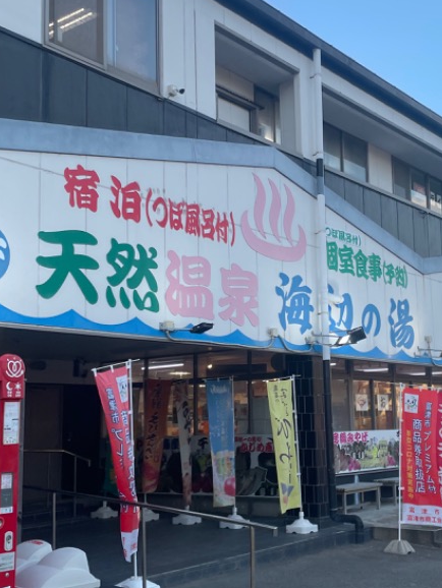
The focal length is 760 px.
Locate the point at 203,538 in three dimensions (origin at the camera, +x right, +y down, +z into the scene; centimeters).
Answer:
(-27, 377, 1169)

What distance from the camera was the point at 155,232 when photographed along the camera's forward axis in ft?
33.1

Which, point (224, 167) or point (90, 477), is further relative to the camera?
point (90, 477)

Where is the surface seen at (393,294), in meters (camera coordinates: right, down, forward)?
(3.48, 0.01, 15.13)

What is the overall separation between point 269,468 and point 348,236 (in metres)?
4.52

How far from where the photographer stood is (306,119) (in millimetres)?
13655

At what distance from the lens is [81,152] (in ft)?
30.5

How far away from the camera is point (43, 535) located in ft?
40.0

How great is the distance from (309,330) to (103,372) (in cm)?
533

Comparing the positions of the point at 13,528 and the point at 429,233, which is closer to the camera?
the point at 13,528

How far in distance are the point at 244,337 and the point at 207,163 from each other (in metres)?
2.61

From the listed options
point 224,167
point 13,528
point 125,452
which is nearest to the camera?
point 13,528

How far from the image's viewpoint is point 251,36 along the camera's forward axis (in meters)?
12.8

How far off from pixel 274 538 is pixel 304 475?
1.68 metres

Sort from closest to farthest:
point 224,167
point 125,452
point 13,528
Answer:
point 13,528 → point 125,452 → point 224,167

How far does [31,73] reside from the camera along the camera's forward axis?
9.13 m

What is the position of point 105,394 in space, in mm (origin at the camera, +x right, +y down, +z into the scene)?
(-1190, 1040, 7964)

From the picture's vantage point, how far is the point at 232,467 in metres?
12.4

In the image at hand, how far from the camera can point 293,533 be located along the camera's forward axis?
38.3 ft

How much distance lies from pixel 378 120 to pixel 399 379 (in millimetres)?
5705

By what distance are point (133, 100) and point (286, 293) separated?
12.8 ft

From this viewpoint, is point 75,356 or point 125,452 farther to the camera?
point 75,356

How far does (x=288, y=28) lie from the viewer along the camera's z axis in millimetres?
13270
